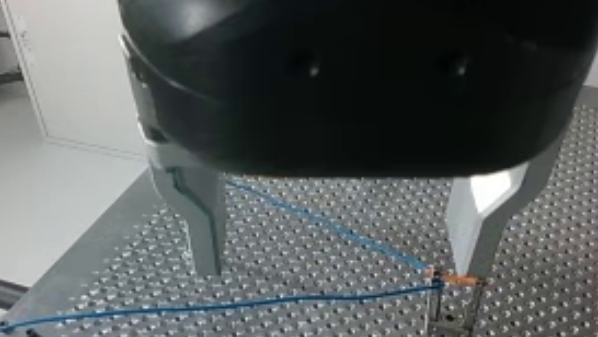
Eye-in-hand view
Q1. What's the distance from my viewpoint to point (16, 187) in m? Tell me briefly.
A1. Somewhere near 2.04 metres.

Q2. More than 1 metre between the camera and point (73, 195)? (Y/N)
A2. Y.

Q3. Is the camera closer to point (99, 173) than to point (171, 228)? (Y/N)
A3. N.

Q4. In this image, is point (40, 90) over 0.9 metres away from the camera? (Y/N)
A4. Y.

